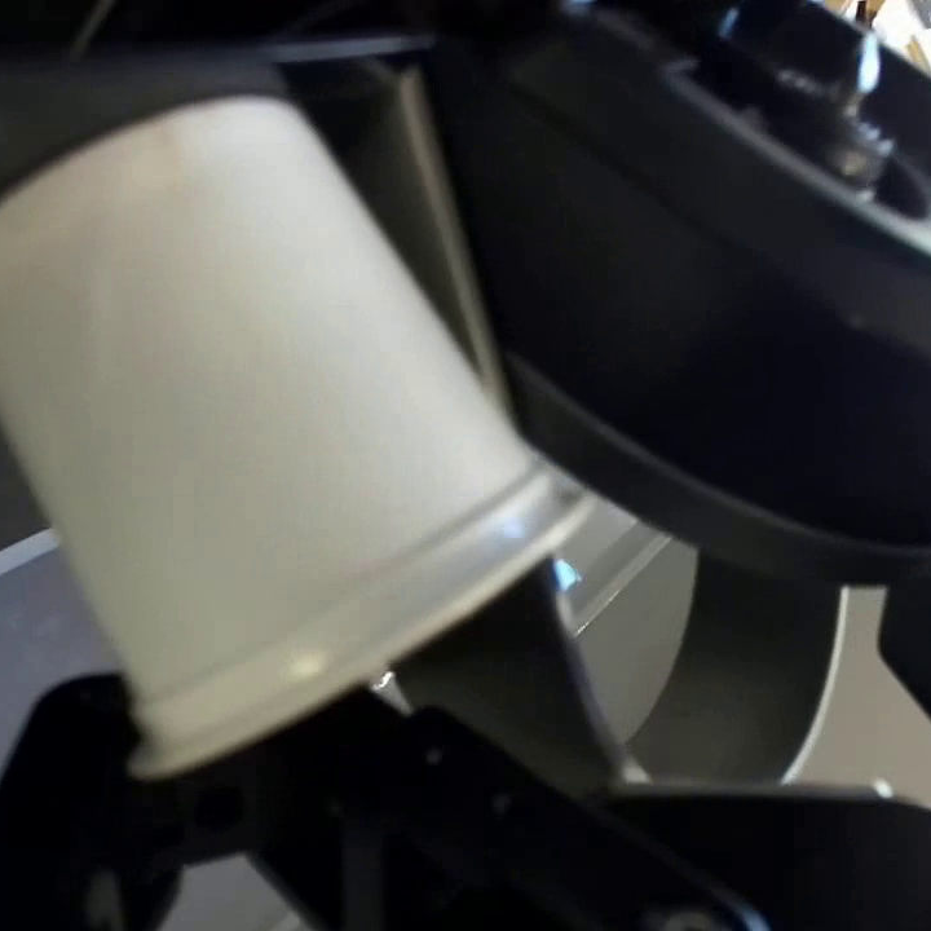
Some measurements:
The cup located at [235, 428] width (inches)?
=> About 1.5 in.
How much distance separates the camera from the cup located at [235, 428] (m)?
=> About 0.072 m.
